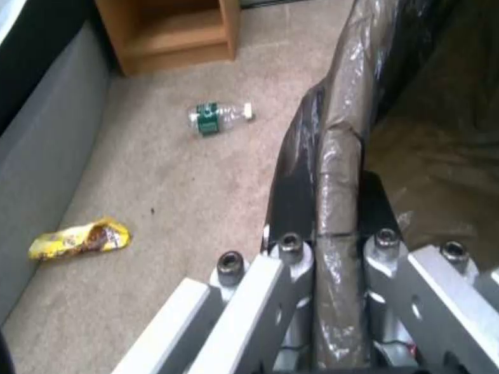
Q: Please tell me the depth of the yellow snack wrapper seen at x=105, y=235 as seen from the camera. (Unit: mm)
A: 672 mm
Q: Please tell me the depth of the small bottle seen at x=209, y=117 as seen from the camera. (Unit: mm)
A: 833 mm
Q: Along its longest axis, how long is the small bottle seen at x=209, y=117 in mm?
A: 166 mm
